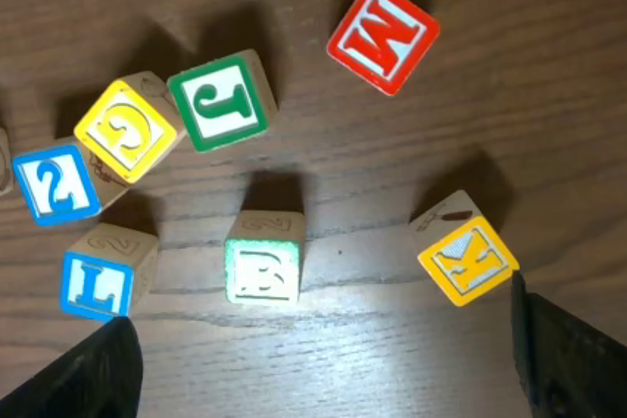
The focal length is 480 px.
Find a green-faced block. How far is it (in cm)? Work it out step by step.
Location: (222, 96)
Endpoints: (211, 64), (238, 140)
Span in pixels = √((238 - 211)² + (140 - 64)²) = 81 px
Physical span ≈ 2.9 cm
Depth = focal length · physical span / span in pixels = 480 · 2.9 / 81 = 17.2 cm
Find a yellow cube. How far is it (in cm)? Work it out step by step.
Location: (131, 128)
Endpoints: (103, 92), (165, 155)
Span in pixels = √((165 - 103)² + (155 - 92)²) = 88 px
Physical span ≈ 3.2 cm
Depth = focal length · physical span / span in pixels = 480 · 3.2 / 88 = 17.5 cm
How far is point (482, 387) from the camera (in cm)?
24.2
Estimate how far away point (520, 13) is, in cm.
19.0
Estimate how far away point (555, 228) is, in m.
0.215
